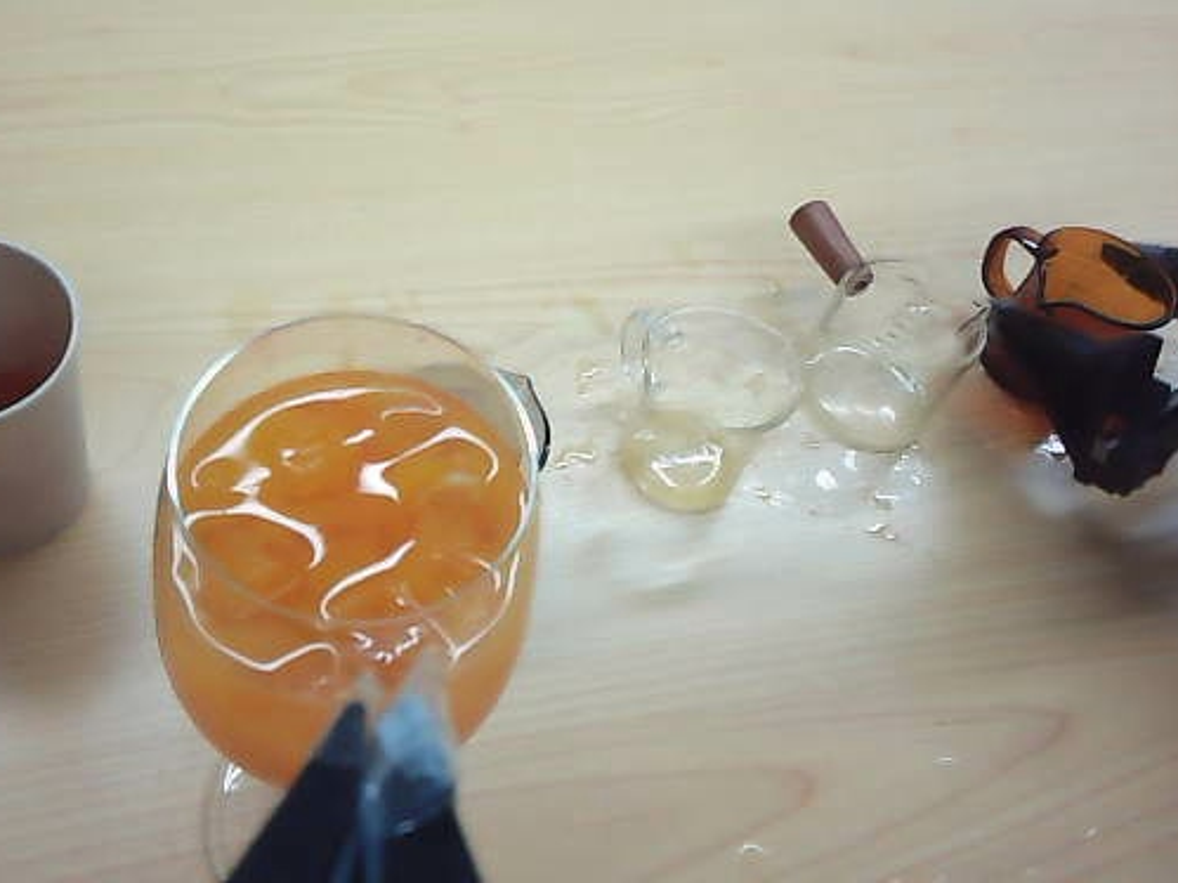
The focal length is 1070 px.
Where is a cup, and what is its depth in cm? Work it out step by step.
Pixel: (714, 374)
Opposite edges: (637, 407), (792, 410)
Span in the image = √((792 - 637)² + (410 - 407)²) = 155 px
Physical span ≈ 6.8 cm
Depth = focal length · physical span / span in the image = 1070 · 6.8 / 155 = 46.9 cm
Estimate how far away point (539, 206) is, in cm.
53.0
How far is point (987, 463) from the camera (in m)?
0.458
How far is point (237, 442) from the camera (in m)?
0.207
